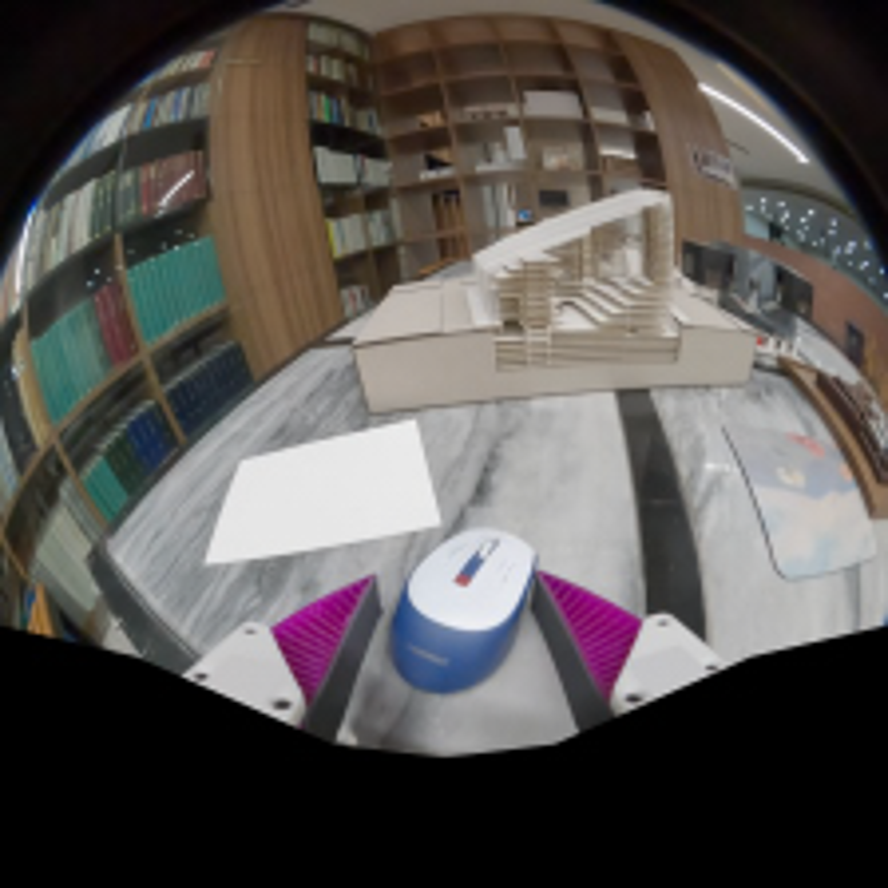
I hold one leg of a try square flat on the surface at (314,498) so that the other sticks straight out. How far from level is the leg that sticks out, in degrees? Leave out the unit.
89
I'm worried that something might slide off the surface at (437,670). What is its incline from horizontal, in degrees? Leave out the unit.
67
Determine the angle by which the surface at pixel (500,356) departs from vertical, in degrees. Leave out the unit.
0
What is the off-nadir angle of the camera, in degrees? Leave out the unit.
55
